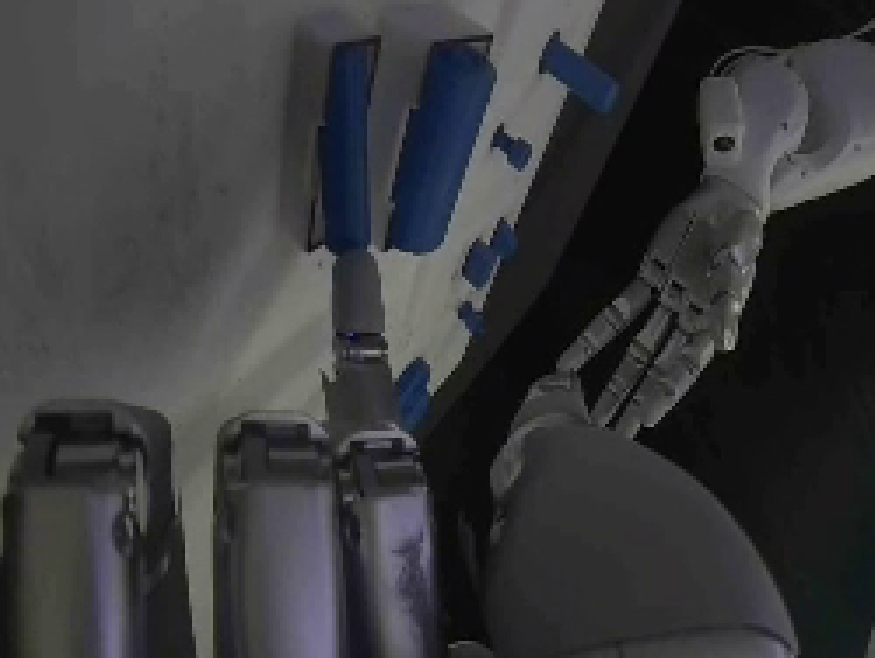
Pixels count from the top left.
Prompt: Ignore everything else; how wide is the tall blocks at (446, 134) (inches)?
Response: My estimate is 0.9 inches.

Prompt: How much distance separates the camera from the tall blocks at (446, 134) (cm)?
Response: It's 14.9 centimeters away.

